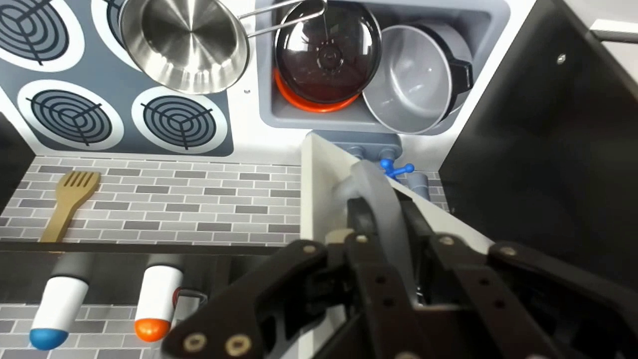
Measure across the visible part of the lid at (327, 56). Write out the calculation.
Real size ≈ 11.9 cm
Edge pixels: (285, 81), (378, 27)
Size in the image = √((378 - 285)² + (81 - 27)²) = 108 px
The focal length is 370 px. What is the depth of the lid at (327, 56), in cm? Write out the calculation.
Distance = focal length × real size / size in the image = 370 × 11.9 / 108 = 40.8 cm
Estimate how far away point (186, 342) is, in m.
0.082
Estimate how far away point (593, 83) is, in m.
0.291
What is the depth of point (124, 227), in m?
0.454
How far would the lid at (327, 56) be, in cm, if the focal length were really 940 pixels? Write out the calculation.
Distance = focal length × real size / size in the image = 940 × 11.9 / 108 = 103.6 cm
